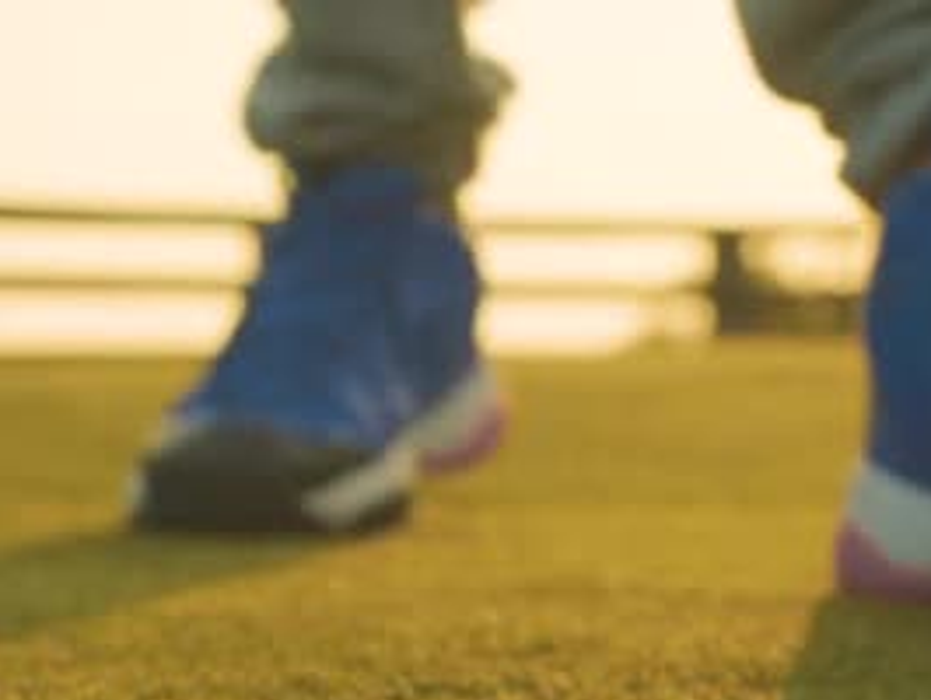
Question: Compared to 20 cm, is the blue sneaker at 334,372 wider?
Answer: Nope

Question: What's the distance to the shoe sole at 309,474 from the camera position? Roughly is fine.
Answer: 98 cm

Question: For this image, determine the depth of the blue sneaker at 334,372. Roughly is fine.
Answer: 101 cm

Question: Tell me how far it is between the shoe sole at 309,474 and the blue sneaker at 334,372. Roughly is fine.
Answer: 6 cm

